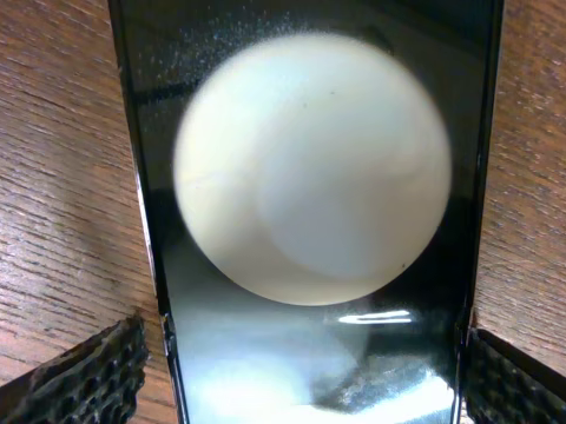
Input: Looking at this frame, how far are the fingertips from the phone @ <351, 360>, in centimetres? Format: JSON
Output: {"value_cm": 1.6}
